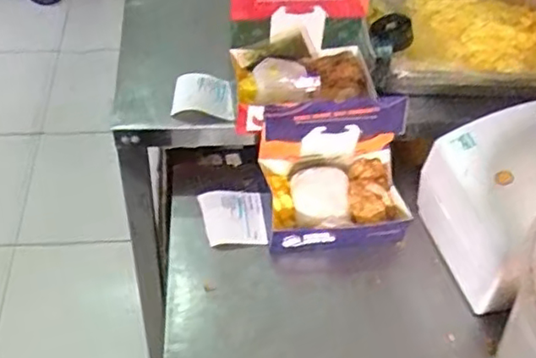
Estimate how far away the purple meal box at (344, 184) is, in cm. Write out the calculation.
Edge pixels: (332, 103), (332, 248)
Real size ≈ 18.1 cm
Size in the image = 248 - 103 = 145 px
Focal length ≈ 630 px
Depth = focal length * real size / size in the image = 630 * 18.1 / 145 = 78.6 cm
